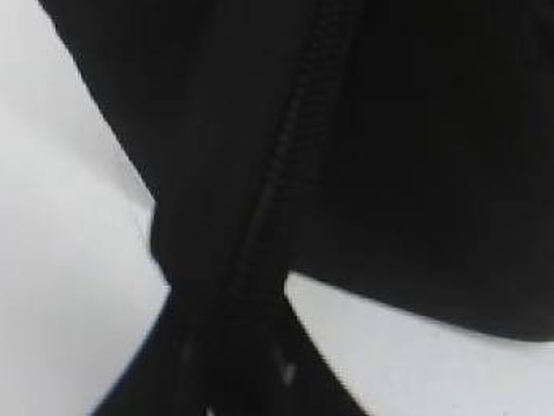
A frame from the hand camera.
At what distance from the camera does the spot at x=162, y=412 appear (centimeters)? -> 8.5 centimeters
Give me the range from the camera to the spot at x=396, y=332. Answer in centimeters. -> 25.9 centimeters
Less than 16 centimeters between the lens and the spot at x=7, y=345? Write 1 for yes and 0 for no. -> 0
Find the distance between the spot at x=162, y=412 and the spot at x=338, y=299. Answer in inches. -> 7.2 inches
